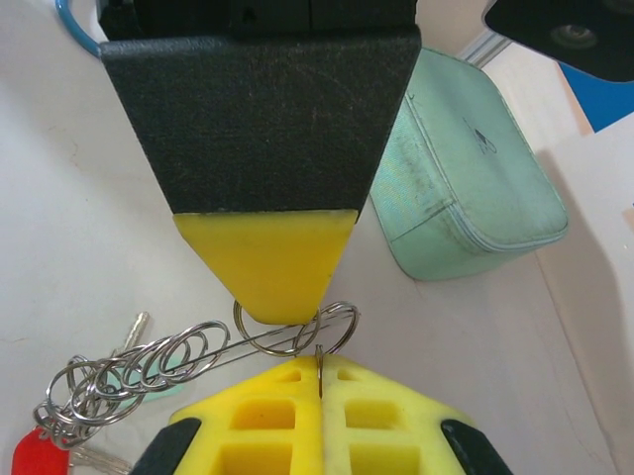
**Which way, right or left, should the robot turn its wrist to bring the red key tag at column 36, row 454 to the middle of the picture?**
left

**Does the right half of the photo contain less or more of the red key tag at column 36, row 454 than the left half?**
less

